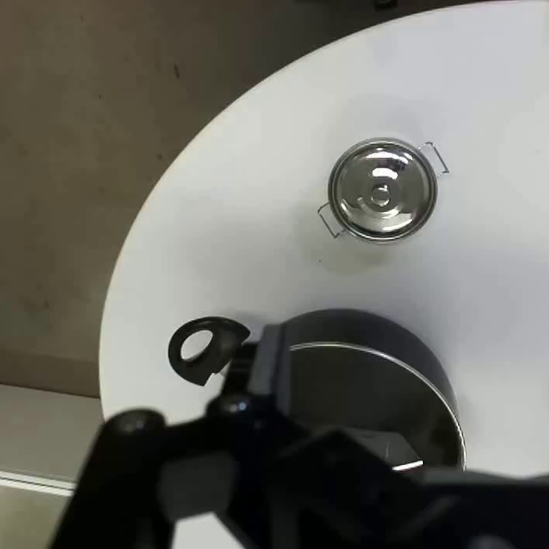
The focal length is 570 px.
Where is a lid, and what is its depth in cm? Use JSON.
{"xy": [382, 181], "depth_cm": 54.2}
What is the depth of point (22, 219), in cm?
148.1
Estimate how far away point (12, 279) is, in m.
1.557
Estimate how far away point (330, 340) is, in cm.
53.4
